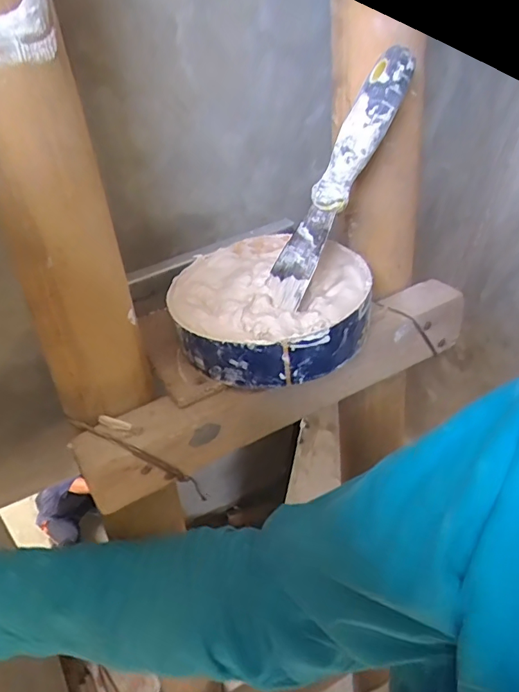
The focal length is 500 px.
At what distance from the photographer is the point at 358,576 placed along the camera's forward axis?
25.5 cm

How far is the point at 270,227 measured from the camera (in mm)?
445

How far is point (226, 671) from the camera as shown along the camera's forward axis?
0.343 meters

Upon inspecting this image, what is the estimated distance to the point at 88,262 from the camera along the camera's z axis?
0.284 m

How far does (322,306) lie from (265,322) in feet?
0.141

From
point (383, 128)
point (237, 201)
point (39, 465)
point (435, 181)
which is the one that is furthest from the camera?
point (435, 181)

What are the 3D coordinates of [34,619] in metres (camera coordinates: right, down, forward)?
(-0.151, 0.184, 0.334)

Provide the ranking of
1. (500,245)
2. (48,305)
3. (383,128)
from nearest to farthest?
(48,305), (383,128), (500,245)

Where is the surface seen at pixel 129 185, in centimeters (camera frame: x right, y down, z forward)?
(-10.4, -12.8, 39.7)

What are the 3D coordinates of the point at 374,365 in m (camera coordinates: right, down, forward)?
(0.092, 0.016, 0.399)

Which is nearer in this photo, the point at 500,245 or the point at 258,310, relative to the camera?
the point at 258,310

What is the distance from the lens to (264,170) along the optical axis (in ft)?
1.482

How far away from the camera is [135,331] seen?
32.5 cm

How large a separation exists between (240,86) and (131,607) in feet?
1.255

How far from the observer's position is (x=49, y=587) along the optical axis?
337mm

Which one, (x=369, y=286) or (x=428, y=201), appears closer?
(x=369, y=286)

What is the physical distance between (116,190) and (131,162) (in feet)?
0.087

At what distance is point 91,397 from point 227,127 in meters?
0.236

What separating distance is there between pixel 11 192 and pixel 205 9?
7.41 inches

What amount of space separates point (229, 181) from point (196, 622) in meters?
0.350

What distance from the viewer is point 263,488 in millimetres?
621

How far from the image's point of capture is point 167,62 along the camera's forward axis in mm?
348

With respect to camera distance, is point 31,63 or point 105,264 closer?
point 31,63
